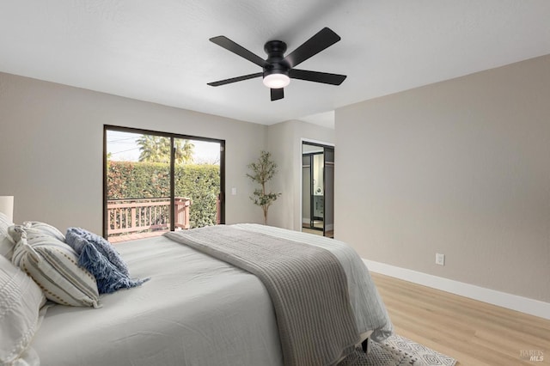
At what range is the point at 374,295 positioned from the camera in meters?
1.91

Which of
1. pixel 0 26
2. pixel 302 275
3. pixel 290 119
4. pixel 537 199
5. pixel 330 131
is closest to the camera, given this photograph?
pixel 302 275

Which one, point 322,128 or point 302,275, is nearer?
point 302,275

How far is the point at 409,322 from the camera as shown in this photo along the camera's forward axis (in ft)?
7.71

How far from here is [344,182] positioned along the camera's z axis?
13.2 feet

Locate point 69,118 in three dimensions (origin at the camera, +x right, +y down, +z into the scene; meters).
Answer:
(-2.53, -0.80, 3.17)

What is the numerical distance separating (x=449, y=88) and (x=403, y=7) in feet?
5.58

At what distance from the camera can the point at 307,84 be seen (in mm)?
3109

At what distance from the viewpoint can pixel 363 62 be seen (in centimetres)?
255

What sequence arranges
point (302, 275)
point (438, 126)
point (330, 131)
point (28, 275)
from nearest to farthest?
point (28, 275), point (302, 275), point (438, 126), point (330, 131)

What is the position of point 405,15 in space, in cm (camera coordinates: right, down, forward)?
(93, -119, 184)

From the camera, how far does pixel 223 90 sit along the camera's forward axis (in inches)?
130

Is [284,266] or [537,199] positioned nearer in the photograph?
[284,266]

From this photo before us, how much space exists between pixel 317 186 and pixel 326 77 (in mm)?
4164

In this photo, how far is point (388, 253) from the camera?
11.6 feet

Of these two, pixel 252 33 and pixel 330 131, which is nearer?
pixel 252 33

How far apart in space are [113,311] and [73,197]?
2.82 meters

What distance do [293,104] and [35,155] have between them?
329 centimetres

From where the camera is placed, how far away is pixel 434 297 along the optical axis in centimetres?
286

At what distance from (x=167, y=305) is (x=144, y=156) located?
3260 mm

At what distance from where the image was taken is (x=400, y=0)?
1.69m

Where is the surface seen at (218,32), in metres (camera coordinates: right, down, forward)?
(-0.45, -1.20, 2.05)

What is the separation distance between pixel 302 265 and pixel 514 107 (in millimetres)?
2764
